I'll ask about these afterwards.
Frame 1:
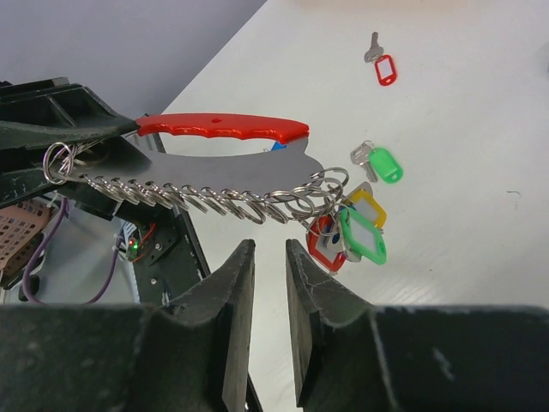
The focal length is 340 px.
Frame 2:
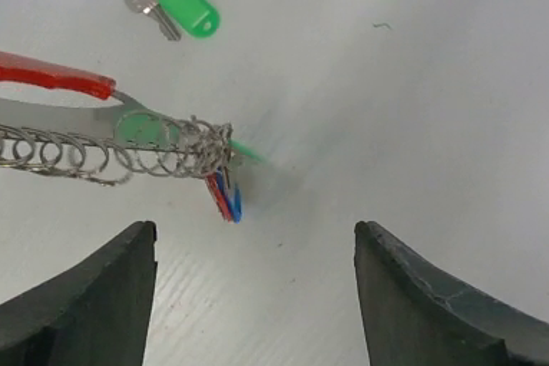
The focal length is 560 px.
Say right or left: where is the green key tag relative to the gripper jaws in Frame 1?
right

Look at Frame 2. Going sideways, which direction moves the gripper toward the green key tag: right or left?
left

